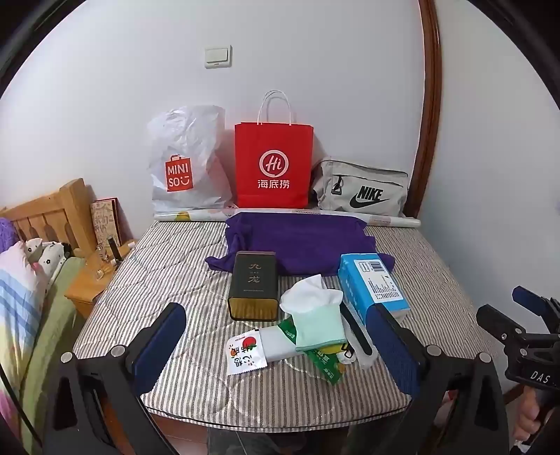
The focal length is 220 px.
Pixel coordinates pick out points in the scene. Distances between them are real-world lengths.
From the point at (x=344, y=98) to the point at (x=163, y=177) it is 65.1 centimeters.
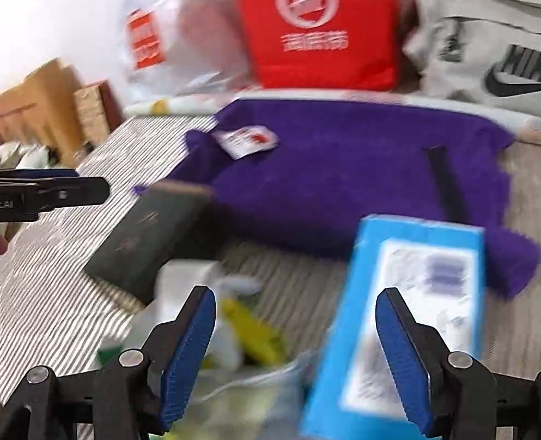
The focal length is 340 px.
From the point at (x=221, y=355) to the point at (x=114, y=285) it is 11.3 centimeters.
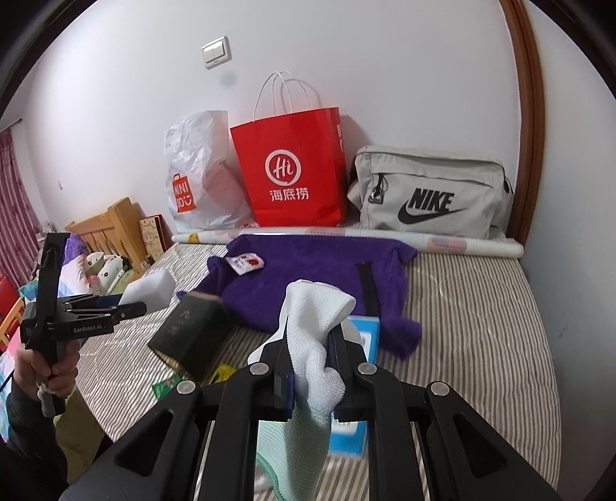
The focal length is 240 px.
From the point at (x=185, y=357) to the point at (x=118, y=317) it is 10.5 centimeters.
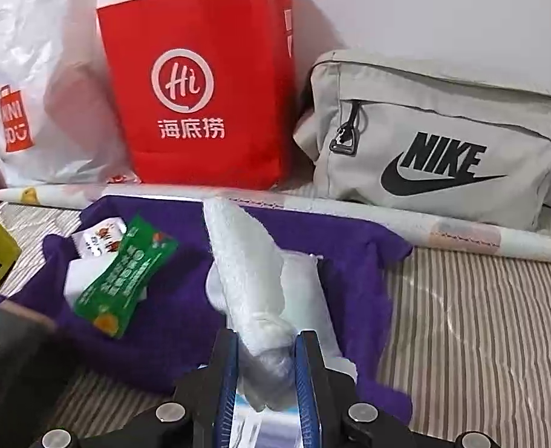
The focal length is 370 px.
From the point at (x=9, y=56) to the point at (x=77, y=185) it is 23.5 centimeters.
